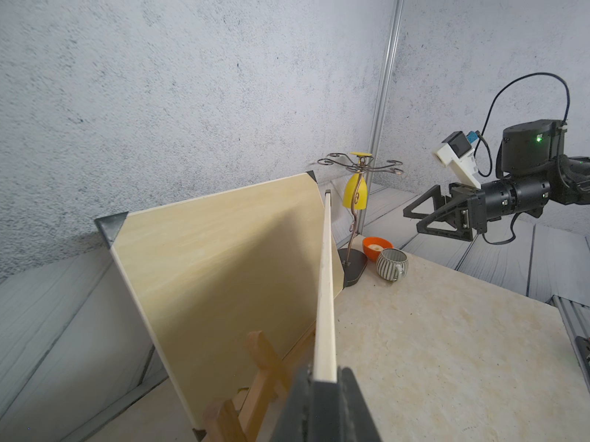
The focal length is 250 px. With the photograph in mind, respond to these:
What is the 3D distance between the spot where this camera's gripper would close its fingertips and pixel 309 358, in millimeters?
323

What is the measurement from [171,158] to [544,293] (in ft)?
3.538

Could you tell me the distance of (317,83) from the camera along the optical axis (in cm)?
63.6

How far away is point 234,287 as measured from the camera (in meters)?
0.343

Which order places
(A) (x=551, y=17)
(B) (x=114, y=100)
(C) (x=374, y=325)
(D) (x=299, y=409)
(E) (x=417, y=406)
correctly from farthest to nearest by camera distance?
(A) (x=551, y=17) → (C) (x=374, y=325) → (E) (x=417, y=406) → (B) (x=114, y=100) → (D) (x=299, y=409)

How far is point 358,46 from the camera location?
2.395ft

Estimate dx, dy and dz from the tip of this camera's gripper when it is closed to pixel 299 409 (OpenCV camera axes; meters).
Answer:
(-0.007, -0.006, -0.026)

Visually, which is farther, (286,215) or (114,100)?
(286,215)

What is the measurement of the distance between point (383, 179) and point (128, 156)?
0.907m

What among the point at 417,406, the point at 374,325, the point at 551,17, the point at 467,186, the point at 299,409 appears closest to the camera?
the point at 299,409

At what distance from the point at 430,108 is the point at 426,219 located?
66.4cm

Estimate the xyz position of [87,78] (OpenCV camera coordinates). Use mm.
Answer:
(-233, -151, 311)

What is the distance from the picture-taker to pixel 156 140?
1.266ft

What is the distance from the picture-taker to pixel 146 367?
1.515 feet

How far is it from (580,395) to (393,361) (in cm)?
37.9

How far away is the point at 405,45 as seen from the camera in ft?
2.854

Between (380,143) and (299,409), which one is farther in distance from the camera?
(380,143)

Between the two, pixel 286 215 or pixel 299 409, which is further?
pixel 286 215

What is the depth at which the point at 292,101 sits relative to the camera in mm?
587

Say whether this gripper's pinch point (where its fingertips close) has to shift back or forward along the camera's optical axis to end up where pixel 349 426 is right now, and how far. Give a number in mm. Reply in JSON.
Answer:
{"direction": "back", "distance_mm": 32}

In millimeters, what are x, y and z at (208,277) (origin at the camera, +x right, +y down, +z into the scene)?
(-107, 68, 319)

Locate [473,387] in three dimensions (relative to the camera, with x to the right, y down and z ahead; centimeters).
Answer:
(35.0, 30.6, 44.0)

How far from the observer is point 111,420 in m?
0.385

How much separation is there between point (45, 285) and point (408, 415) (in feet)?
1.835

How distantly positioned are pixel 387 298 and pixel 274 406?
410mm

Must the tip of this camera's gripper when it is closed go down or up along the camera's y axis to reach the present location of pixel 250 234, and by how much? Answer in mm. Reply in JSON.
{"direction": "up", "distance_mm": 34}

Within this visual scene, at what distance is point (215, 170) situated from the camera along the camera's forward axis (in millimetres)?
479
